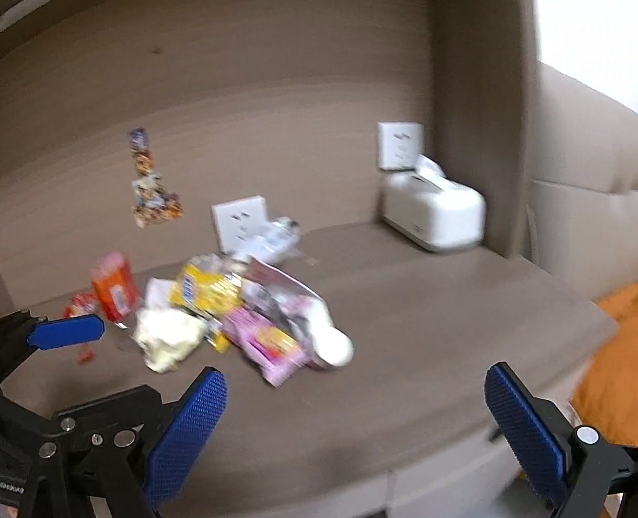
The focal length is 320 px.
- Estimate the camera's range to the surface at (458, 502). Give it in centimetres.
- 41.4 cm
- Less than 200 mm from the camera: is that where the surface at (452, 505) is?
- nope
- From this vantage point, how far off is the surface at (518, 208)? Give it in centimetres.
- 39.6 cm
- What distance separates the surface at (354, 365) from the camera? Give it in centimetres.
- 28.9 cm
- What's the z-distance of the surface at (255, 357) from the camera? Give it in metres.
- 0.283 m
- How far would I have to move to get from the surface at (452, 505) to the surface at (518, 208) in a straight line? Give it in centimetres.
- 52.0 cm
